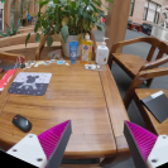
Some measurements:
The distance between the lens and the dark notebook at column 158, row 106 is 26.6 inches.
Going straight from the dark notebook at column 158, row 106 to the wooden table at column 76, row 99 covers 24.1 inches.
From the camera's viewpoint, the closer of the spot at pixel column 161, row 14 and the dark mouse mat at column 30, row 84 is the dark mouse mat at column 30, row 84.
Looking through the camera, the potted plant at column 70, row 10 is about 38.1 inches away.
